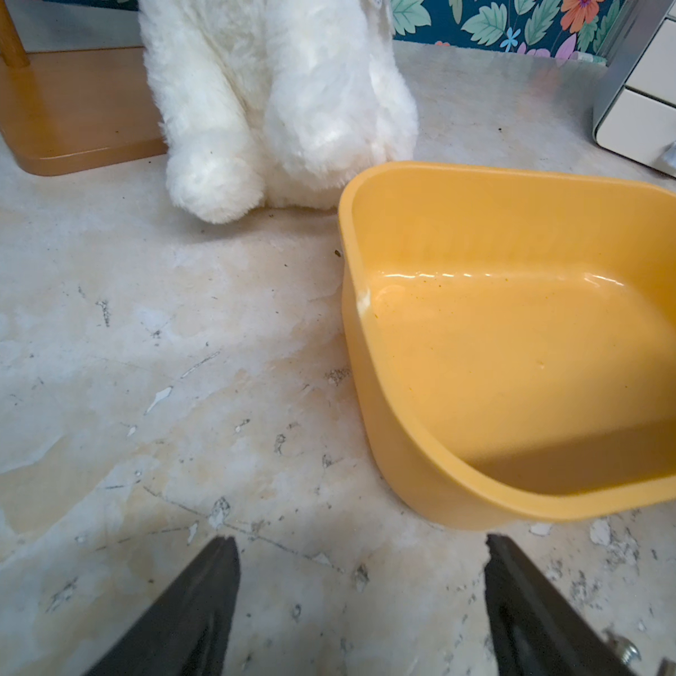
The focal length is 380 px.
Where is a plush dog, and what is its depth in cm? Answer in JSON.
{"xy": [281, 94], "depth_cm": 14.7}
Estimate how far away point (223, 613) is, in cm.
8.3
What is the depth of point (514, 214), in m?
0.225
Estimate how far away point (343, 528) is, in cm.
15.1
